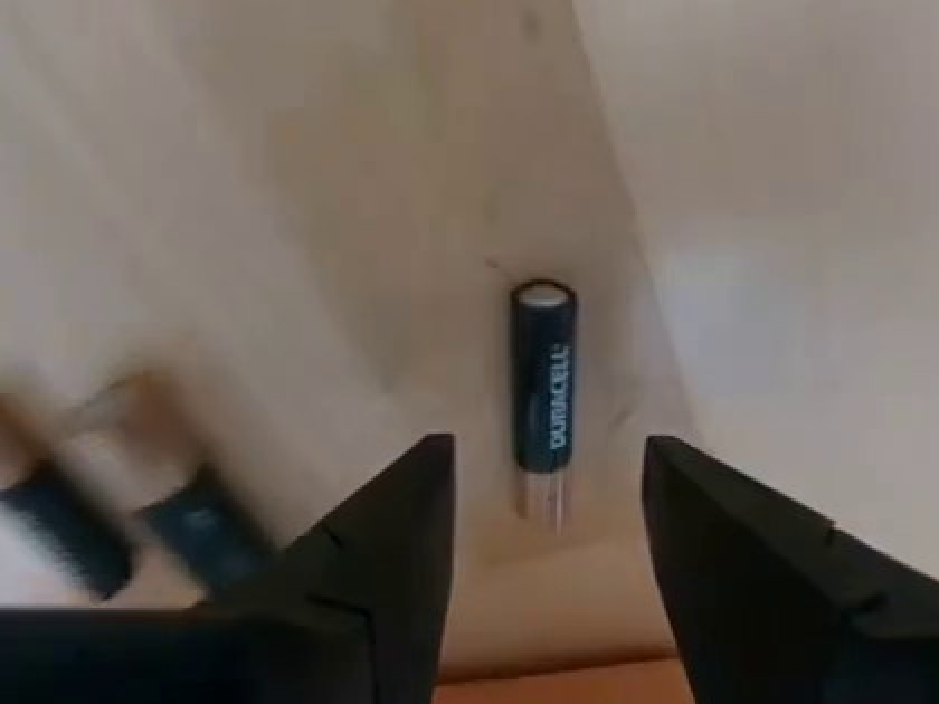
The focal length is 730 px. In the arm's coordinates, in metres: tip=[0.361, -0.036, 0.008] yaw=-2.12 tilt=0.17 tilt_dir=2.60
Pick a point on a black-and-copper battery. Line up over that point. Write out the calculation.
Black-and-copper battery: pixel (539, 300)
Where the gripper would land: (550, 411)
Offset right in the picture ≈ -0.002 m
Offset up in the picture ≈ 0.021 m
Picture right, in the arm's axes = (cos(yaw), sin(yaw)) = (cos(-2.12), sin(-2.12)) = (-0.522, -0.853)
Picture up, in the arm's axes = (-sin(yaw), cos(yaw)) = (0.853, -0.522)
Move = offset right × picture right + offset up × picture up = -0.002 × (-0.522, -0.853) + 0.021 × (0.853, -0.522) = (0.019, -0.009) m
Target = tip + move = (0.361, -0.036) + (0.019, -0.009) = (0.380, -0.045) m
Length of the move = √(0.019² + (-0.009)²) = 0.021 m
Already lined up (within 0.02 m)? 0.021 ≥ 0.02, so no
